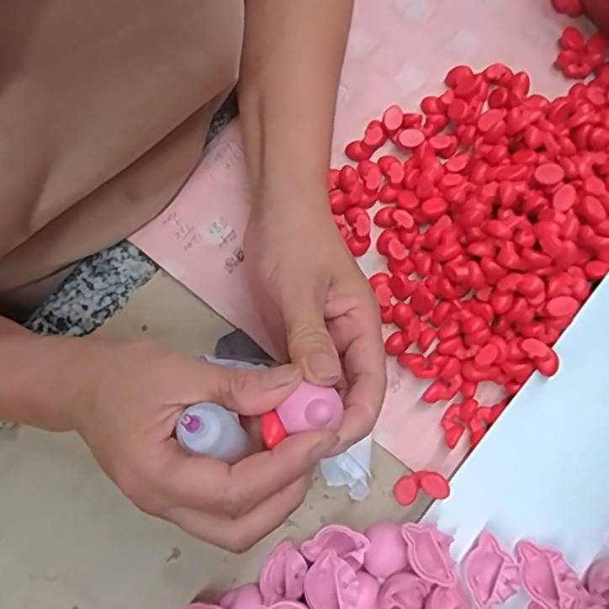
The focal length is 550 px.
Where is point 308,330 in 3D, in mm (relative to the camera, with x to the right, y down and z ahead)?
(2, 12, 252)

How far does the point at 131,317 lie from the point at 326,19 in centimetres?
21.6

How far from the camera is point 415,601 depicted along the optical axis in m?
0.304

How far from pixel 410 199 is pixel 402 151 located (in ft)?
0.133

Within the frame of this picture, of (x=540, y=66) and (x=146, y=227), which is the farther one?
(x=540, y=66)

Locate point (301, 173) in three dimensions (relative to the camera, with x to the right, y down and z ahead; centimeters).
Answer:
(-0.2, -7.1, 29.6)

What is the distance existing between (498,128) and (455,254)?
0.089 meters

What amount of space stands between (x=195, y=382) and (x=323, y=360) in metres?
0.057

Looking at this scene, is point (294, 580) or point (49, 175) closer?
point (49, 175)

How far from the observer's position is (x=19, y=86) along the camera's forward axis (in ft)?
0.742

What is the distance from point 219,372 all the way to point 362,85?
0.242 m

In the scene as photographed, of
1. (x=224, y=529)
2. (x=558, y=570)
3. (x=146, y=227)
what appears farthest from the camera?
(x=146, y=227)

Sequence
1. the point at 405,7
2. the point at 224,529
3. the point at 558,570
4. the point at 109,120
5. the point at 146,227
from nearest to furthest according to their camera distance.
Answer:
the point at 224,529 < the point at 109,120 < the point at 558,570 < the point at 146,227 < the point at 405,7

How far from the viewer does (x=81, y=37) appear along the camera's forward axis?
0.738ft

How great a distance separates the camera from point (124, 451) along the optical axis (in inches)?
8.71

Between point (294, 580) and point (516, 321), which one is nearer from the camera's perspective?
point (294, 580)

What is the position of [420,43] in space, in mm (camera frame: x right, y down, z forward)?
(81, -183, 383)

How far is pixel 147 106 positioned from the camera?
10.41 inches

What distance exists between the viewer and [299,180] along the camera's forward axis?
0.293m

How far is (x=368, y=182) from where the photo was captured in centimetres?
35.3

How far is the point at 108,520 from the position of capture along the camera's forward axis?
0.321 metres

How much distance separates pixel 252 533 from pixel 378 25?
34.4 cm

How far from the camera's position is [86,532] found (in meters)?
0.318
